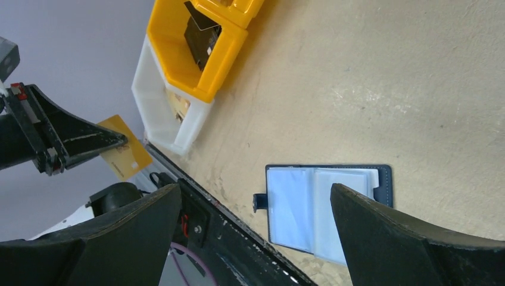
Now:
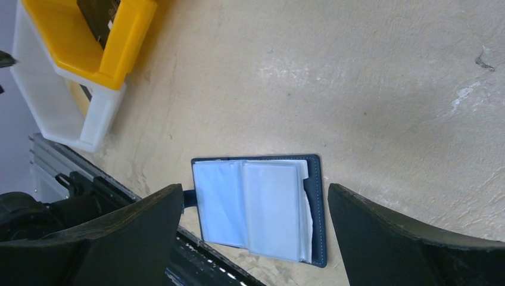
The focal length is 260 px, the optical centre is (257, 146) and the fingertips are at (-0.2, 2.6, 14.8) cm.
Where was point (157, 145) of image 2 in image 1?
[236, 152]
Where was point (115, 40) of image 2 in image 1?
[212, 62]
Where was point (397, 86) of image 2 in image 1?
[478, 99]
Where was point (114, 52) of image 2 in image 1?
[211, 72]
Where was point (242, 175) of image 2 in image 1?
[312, 181]
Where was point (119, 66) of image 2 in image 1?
[213, 83]
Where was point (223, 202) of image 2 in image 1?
[292, 206]
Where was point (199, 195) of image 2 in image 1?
[270, 199]
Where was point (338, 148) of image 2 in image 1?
[411, 160]
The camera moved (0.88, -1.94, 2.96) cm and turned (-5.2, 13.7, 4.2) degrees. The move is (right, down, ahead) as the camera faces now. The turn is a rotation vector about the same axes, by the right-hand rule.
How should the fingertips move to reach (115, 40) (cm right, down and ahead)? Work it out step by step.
Same point in image 1: (212, 62)
Lens distortion: small, but the point shifts too little to triangulate reliably
Depth by eye ≈ 28.2 cm
Right of the camera ≈ -15.7 cm
Down from the camera ≈ -11.6 cm
From the fingertips = (right, down, depth) - fingertips = (-15.7, -11.6, 28.2) - (-0.2, 2.6, 14.8) = (-15.5, -14.2, 13.4) cm
Between the fingers? no
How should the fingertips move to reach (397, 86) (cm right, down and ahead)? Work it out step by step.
Same point in image 1: (478, 99)
Lens distortion: small
Without the rotation = (478, 99) rotated by (5.2, -13.7, -4.2) degrees = (387, 71)
Shift in y = 71 - 86 = -15 px
Pixels from centre = 71 - 146 = -75 px
Depth = (focal length · move down - pixels from centre · move ahead) / shift = (260 · (-1.94) - (-75) · 2.96) / (-15) = (-504.4 - (-222)) / (-15) = -282.4 / (-15) = 18.8 cm
Right of the camera ≈ 10.3 cm
Down from the camera ≈ -4.4 cm
From the fingertips = (right, down, depth) - fingertips = (10.3, -4.4, 18.8) - (-0.2, 2.6, 14.8) = (10.5, -7.0, 4.0) cm
Between the fingers? no
